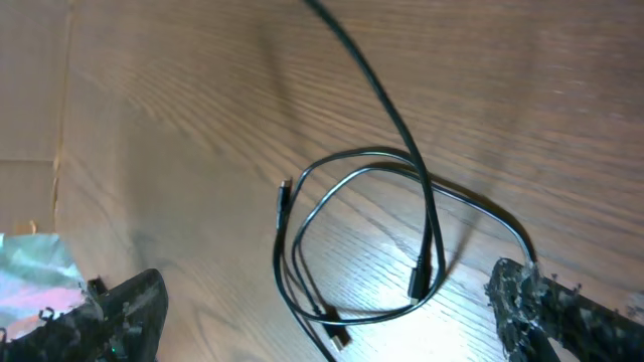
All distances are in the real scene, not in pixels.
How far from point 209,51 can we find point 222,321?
33.8cm

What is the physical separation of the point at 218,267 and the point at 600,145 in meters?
0.385

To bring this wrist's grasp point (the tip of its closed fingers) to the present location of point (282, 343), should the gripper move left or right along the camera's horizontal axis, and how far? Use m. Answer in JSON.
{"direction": "left", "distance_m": 0.038}

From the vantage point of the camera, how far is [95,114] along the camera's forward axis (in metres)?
0.677

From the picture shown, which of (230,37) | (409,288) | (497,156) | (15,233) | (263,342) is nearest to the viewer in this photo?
(497,156)

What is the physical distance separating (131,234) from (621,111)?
25.67 inches

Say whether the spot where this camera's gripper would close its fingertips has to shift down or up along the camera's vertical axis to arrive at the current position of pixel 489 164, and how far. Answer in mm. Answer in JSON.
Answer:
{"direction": "up", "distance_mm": 45}

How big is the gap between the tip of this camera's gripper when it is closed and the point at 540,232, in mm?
169

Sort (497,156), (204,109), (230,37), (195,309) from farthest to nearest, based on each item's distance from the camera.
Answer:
(195,309) > (204,109) > (230,37) > (497,156)

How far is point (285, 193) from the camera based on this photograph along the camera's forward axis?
33.0 cm

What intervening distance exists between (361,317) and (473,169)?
15.3 centimetres

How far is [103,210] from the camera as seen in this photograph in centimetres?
66.4

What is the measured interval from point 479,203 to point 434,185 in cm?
3.3

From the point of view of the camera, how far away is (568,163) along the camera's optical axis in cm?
18.7

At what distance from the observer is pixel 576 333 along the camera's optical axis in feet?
0.208

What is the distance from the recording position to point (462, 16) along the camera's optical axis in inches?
8.73

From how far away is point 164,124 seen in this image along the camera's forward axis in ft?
1.598

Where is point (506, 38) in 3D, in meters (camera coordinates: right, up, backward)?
(0.119, 0.089, -0.205)

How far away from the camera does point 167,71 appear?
0.479m

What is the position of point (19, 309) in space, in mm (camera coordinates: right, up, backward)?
(-872, -378, -944)

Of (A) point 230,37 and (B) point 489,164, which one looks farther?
(A) point 230,37

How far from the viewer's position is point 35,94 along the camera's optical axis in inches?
30.73

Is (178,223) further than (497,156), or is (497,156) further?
(178,223)

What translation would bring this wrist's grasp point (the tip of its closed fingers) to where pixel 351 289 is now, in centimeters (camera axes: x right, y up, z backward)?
(2.9, -6.0, -18.8)

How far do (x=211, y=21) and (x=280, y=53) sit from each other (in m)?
0.139

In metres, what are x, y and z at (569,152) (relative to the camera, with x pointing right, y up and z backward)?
(0.144, 0.016, -0.187)

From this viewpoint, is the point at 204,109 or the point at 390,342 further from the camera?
the point at 204,109
